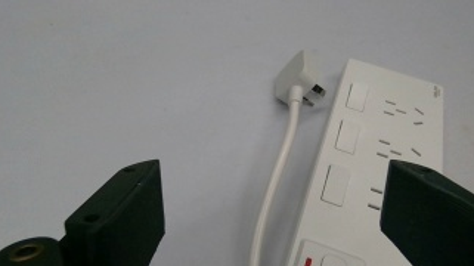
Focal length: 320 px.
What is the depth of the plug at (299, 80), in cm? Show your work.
Actual size ≈ 3.9 cm
Edge pixels: (284, 66), (318, 99)
Size in pixels = √((318 − 284)² + (99 − 66)²) = 47 px
Depth = focal length × actual size ÷ size in pixels = 320 × 3.9 ÷ 47 = 26.6 cm
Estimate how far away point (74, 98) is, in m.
0.26
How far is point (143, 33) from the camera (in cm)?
30.5
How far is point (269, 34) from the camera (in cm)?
32.2
